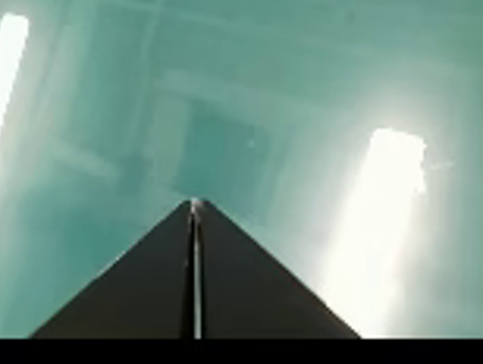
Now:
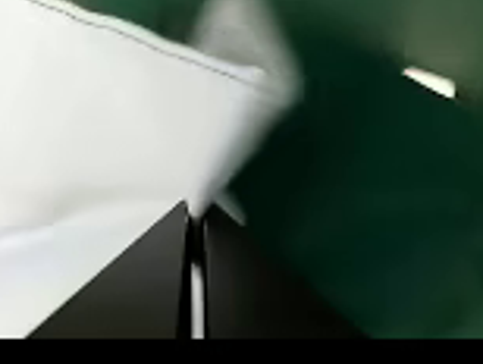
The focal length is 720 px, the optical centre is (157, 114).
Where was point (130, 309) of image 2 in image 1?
on the gripper
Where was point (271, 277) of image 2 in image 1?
on the gripper
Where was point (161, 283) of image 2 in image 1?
on the gripper
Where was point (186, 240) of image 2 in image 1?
on the gripper
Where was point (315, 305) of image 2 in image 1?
on the gripper
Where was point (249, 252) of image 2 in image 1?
on the gripper
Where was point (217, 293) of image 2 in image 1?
on the gripper
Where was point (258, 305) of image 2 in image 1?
on the gripper
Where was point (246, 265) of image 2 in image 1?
on the gripper
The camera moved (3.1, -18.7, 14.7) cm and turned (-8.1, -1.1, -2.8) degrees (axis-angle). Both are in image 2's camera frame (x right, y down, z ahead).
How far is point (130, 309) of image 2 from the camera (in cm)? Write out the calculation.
Same point in image 1: it moves with the camera, so can't triangulate
Estimated depth ≈ 11.2 cm
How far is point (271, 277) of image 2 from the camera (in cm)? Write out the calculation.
Same point in image 1: it moves with the camera, so can't triangulate
Estimated depth ≈ 12.3 cm
